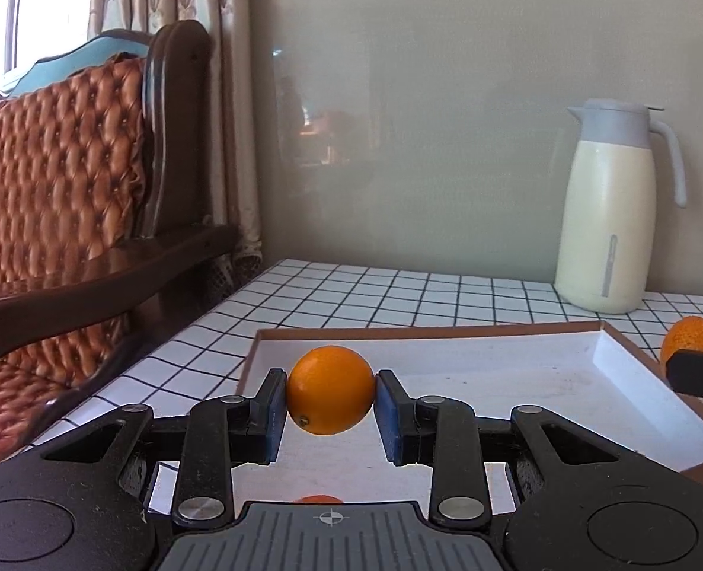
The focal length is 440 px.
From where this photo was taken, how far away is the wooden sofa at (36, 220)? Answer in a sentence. I'd say 60.8 cm.
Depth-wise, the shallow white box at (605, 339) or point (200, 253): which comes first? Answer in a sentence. The shallow white box at (605, 339) sits closer.
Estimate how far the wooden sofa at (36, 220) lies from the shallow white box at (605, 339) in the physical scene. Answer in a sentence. That's roughly 82.3 cm.
